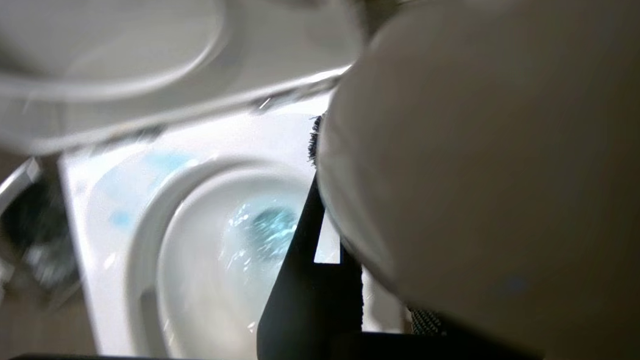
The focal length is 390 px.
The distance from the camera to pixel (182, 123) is 0.48 meters.
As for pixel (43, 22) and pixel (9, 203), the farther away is pixel (9, 203).
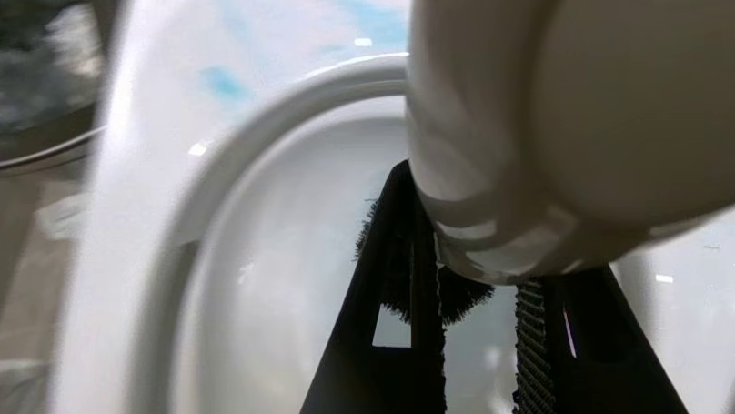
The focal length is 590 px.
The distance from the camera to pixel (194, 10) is 0.33 meters.
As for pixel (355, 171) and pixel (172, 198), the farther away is pixel (355, 171).
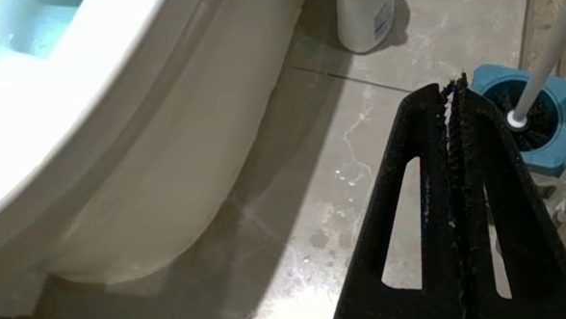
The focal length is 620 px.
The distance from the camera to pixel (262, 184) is 0.76 meters.
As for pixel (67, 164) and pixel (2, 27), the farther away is pixel (2, 27).
